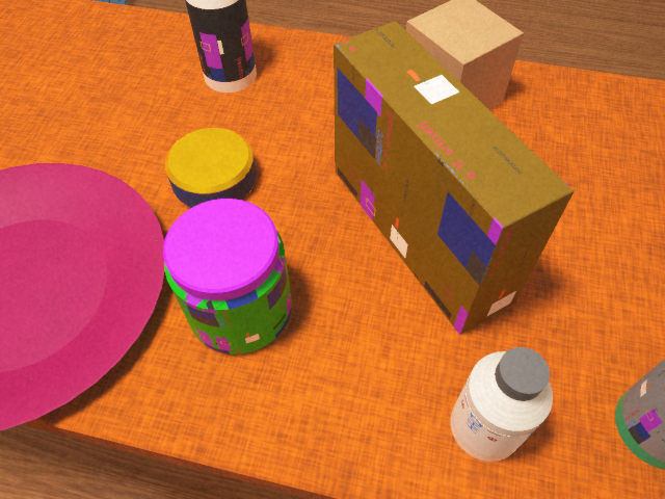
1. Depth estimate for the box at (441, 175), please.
0.397 m
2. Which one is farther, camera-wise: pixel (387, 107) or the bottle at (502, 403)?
pixel (387, 107)
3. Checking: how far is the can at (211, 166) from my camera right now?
0.547 m
